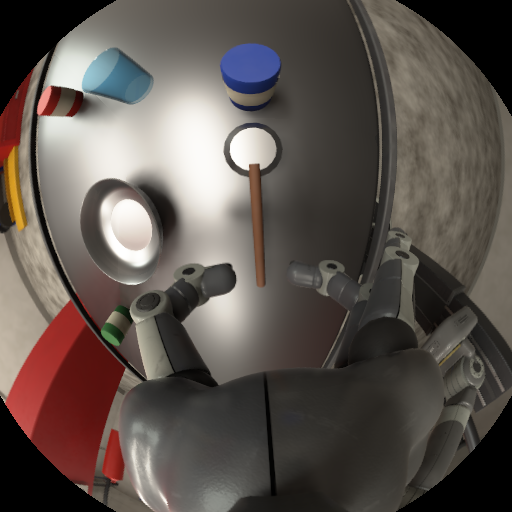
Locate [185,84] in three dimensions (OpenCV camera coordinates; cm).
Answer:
(-10.4, -25.2, 15.4)

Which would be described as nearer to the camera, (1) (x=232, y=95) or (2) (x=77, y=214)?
(1) (x=232, y=95)

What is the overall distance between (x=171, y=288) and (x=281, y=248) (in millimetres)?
208

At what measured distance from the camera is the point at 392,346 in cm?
3.3

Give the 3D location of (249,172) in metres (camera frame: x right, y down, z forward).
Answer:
(-0.009, -0.109, 0.212)

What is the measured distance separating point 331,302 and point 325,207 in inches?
8.28

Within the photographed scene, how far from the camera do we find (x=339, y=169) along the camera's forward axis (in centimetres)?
22.6

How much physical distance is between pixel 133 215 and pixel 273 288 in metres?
0.285

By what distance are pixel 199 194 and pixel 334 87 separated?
274 mm

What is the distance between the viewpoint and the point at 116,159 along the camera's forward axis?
7.77 inches

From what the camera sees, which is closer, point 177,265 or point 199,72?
point 199,72

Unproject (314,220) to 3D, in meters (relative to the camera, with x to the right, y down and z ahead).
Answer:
(0.093, -0.056, 0.265)

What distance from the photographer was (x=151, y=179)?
0.731 ft

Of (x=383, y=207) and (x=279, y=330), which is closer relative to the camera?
(x=383, y=207)

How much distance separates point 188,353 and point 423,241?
2134mm

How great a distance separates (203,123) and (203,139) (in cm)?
2.5

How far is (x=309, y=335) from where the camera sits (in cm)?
40.5

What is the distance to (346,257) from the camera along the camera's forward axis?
0.981 ft

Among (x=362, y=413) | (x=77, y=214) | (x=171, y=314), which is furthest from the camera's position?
(x=77, y=214)

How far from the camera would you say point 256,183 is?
216 mm

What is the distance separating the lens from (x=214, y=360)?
45.5cm

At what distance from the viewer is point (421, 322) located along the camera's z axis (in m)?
0.453

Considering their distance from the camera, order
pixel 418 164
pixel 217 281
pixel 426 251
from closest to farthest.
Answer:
pixel 217 281
pixel 418 164
pixel 426 251
